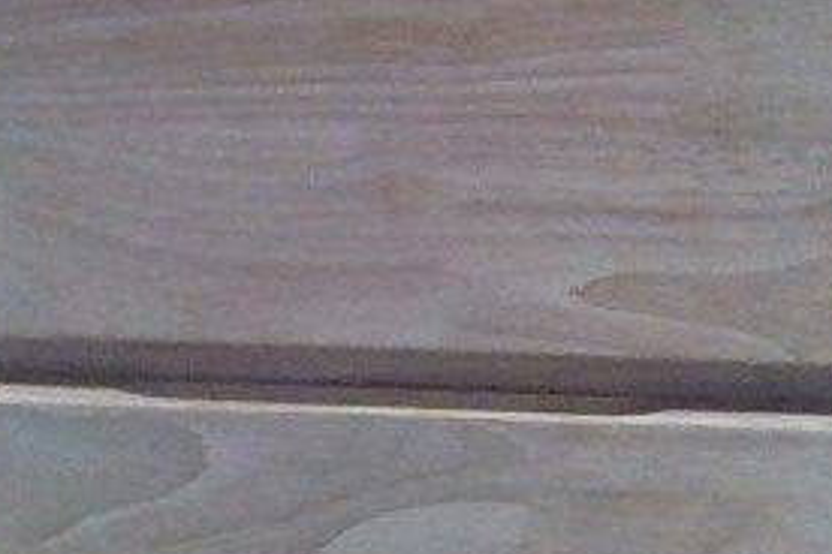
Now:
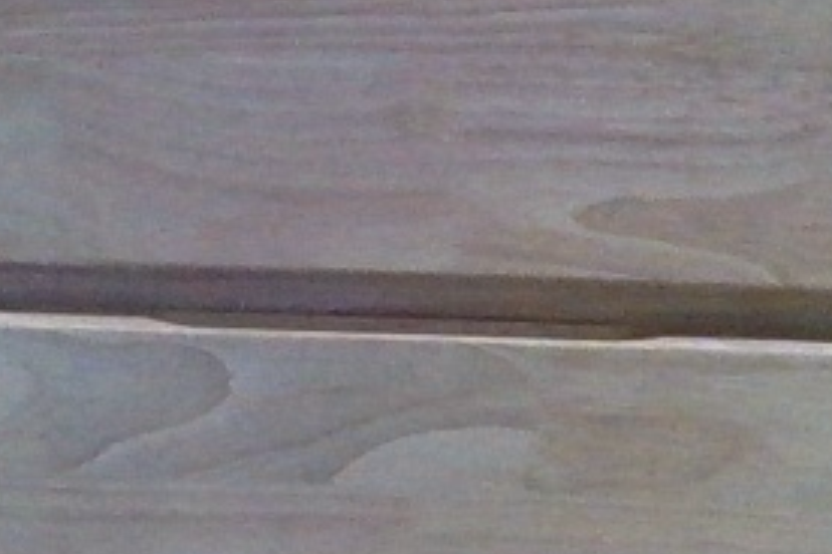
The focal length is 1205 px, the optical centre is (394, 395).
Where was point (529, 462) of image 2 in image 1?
[525, 536]
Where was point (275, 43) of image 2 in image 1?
[249, 113]
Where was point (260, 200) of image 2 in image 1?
[236, 274]
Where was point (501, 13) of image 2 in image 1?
[496, 82]
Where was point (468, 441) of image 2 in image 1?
[461, 515]
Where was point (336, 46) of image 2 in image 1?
[315, 116]
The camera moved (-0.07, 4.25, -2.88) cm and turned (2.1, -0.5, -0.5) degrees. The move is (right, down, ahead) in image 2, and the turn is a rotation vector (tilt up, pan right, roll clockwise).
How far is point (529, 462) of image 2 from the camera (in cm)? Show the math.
Match in image 1: (525, 536)
Lens distortion: small
Corrected for the turn = (525, 536) rotated by (-2.1, 0.5, 0.5) degrees = (535, 582)
Shift in y = 582 - 462 = 120 px
Pixels from centre = 582 - 395 = 187 px
Depth = (focal length * move down - pixels from centre * move ahead) / shift = (1205 * 4.25 - 187 * (-2.88)) / 120 = (5121.25 - (-538.56)) / 120 = 5659.81 / 120 = 47.2 cm
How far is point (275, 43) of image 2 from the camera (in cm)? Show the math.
Match in image 1: (249, 113)
Lens distortion: small
Corrected for the turn = (249, 113) rotated by (-2.1, 0.5, 0.5) degrees = (263, 158)
Shift in y = 158 - 43 = 115 px
Pixels from centre = 158 - 395 = -237 px
Depth = (focal length * move down - pixels from centre * move ahead) / shift = (1205 * 4.25 - (-237) * (-2.88)) / 115 = (5121.25 - 682.56) / 115 = 4438.69 / 115 = 38.6 cm
